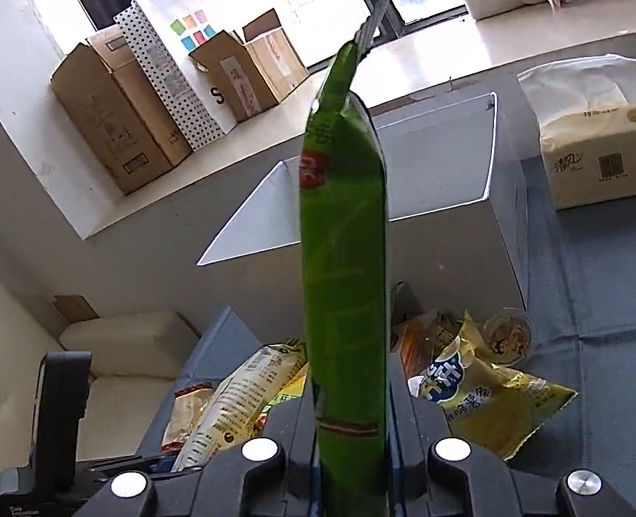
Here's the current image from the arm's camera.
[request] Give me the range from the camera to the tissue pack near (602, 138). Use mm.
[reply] About 316 millimeters.
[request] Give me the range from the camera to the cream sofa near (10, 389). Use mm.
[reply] About 1031 millimeters.
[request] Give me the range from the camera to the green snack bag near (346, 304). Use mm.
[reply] About 66 millimeters.
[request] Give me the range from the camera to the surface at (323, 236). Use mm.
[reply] About 64 millimeters.
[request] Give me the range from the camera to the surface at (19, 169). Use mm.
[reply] About 874 millimeters.
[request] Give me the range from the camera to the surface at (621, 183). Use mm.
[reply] About 332 millimeters.
